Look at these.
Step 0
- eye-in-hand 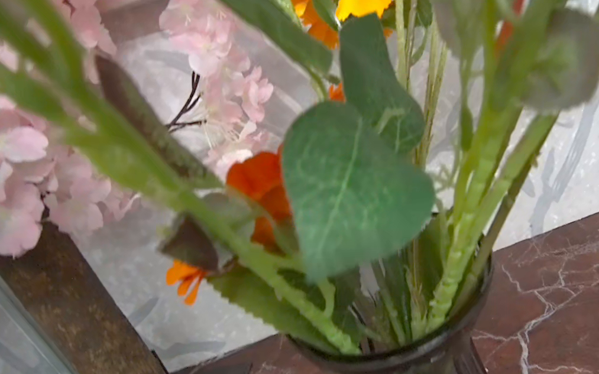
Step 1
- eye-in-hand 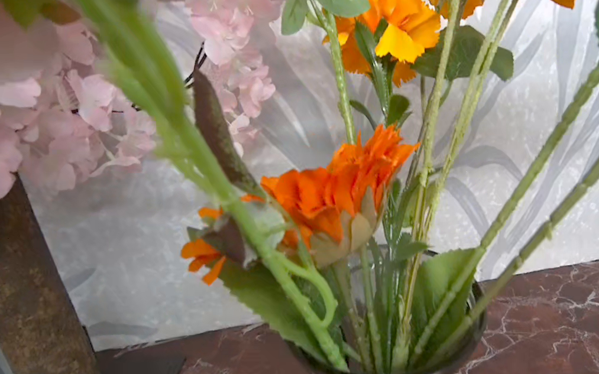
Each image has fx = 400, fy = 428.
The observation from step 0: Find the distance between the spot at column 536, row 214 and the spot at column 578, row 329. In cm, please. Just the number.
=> 18.9
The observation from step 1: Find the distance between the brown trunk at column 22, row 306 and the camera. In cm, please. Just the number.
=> 36.4
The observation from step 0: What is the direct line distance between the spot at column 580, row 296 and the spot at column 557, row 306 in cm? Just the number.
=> 2.8
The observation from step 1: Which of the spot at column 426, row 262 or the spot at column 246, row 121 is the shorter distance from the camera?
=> spot at column 426, row 262
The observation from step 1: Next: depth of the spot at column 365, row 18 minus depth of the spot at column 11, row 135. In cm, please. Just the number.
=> -4.5
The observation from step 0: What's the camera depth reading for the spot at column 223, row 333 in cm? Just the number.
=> 55.1
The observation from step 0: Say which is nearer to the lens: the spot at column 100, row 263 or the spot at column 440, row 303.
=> spot at column 440, row 303
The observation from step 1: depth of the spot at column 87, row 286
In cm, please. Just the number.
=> 52.4
